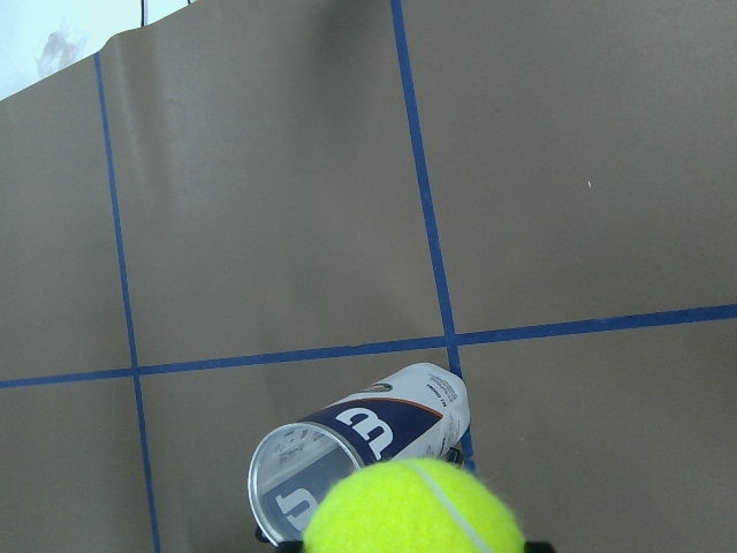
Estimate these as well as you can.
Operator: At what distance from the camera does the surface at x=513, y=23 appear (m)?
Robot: 0.438 m
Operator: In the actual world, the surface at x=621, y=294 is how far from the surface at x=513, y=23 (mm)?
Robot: 236 mm
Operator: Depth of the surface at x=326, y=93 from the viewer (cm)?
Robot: 51.8 cm
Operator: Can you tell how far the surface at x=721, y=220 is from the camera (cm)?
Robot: 37.8 cm
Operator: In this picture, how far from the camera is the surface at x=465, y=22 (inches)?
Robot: 17.9 in
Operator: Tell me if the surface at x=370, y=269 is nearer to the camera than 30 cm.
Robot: Nope
